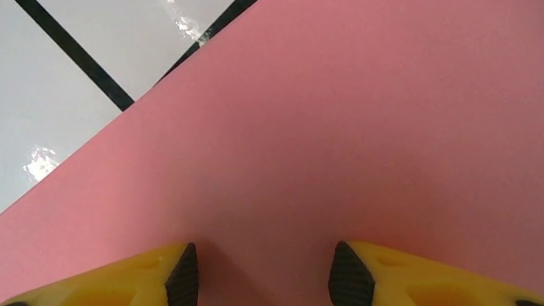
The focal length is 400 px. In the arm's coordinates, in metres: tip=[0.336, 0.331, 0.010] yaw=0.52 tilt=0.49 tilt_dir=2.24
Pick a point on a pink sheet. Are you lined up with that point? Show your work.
Pink sheet: pixel (391, 102)
Where the gripper would land: (268, 262)
Offset right in the image ≈ 0.029 m
Offset up in the image ≈ 0.037 m
Image right, in the arm's axes = (cos(yaw), sin(yaw)) = (cos(0.52), sin(0.52)) = (0.868, 0.497)
Image up, in the arm's axes = (-sin(yaw), cos(yaw)) = (-0.497, 0.868)
Move = offset right × image right + offset up × image up = 0.029 × (0.868, 0.497) + 0.037 × (-0.497, 0.868) = (0.007, 0.047) m
New position = tip + move = (0.336, 0.331) + (0.007, 0.047) = (0.343, 0.378) m
Length of the move = √(0.007² + 0.047²) = 0.048 m
Lined up (within 0.02 m)? 0.048 ≥ 0.02, so no
